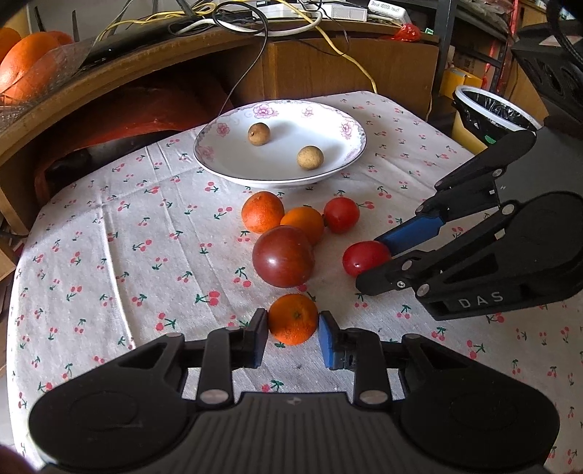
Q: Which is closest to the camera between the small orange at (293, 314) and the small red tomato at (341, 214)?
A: The small orange is the nearer one.
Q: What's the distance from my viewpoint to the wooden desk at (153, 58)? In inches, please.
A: About 8.2 in.
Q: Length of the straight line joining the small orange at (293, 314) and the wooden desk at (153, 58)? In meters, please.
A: Around 0.292 m.
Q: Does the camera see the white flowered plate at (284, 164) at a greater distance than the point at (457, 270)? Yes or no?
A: Yes
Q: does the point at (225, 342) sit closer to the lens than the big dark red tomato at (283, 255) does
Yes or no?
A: Yes
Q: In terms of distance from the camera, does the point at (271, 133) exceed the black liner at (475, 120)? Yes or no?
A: No
